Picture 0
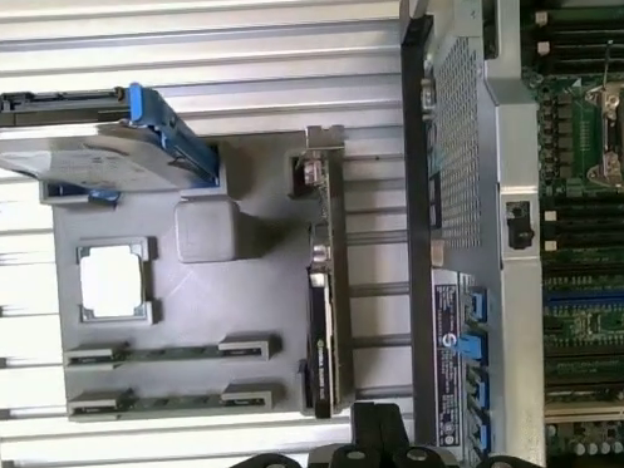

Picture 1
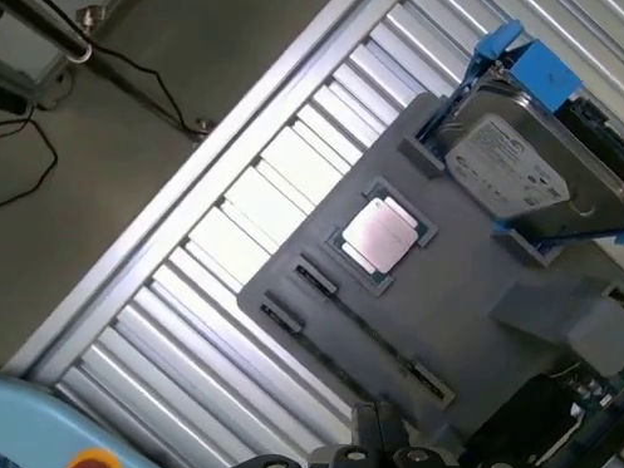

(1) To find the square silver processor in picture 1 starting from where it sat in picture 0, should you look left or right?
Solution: right
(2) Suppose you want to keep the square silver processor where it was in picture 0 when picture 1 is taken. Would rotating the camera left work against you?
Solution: yes
